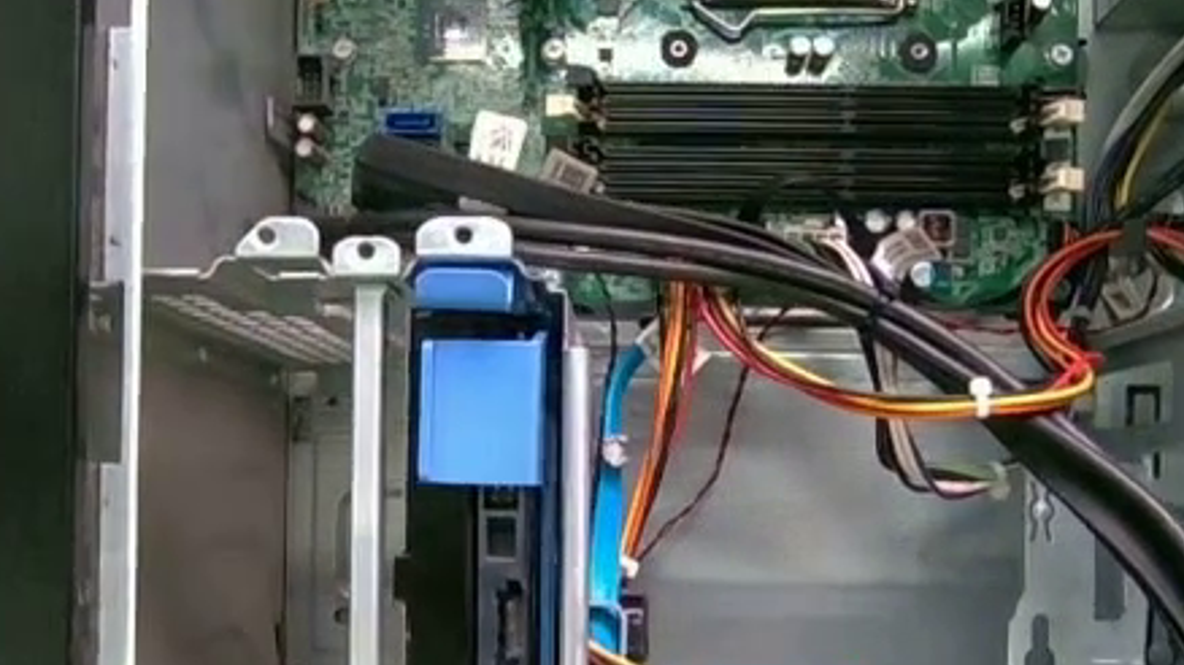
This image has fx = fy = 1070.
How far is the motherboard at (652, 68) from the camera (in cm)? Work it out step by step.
True size ≈ 24.3 cm
Edges: (298, 68), (1079, 68)
Size in the image = 1079 - 298 = 781 px
Depth = focal length × true size / size in the image = 1070 × 24.3 / 781 = 33.3 cm
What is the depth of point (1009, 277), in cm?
33.2
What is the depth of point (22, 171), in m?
0.18
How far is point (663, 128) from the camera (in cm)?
32.8
